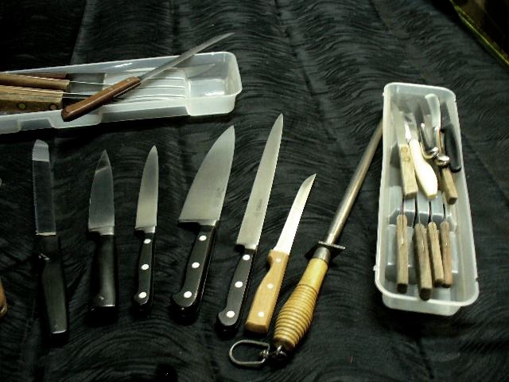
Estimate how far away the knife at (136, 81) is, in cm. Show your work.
Opposite edges: (61, 116), (230, 35)
Actual size across the view: about 26.8 cm
Size in the image = sqrt((230 - 61)^2 + (116 - 35)^2) = 187 px
Focal length: about 540 px
Distance = focal length * actual size / size in the image = 540 * 26.8 / 187 = 77.4 cm
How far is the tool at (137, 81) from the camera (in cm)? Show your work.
Opposite edges: (61, 116), (231, 34)
Actual size across the view: about 27.1 cm
Size in the image = sqrt((231 - 61)^2 + (116 - 34)^2) = 189 px
Distance = focal length * actual size / size in the image = 540 * 27.1 / 189 = 77.4 cm
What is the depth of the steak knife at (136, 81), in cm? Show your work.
Opposite edges: (62, 118), (232, 32)
Actual size across the view: about 27.3 cm
Size in the image = sqrt((232 - 62)^2 + (118 - 32)^2) = 191 px
Distance = focal length * actual size / size in the image = 540 * 27.3 / 191 = 77.2 cm
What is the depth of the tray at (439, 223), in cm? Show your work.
Opposite edges: (425, 84), (425, 313)
Actual size across the view: about 27.9 cm
Size in the image = 313 - 84 = 229 px
Distance = focal length * actual size / size in the image = 540 * 27.9 / 229 = 65.8 cm
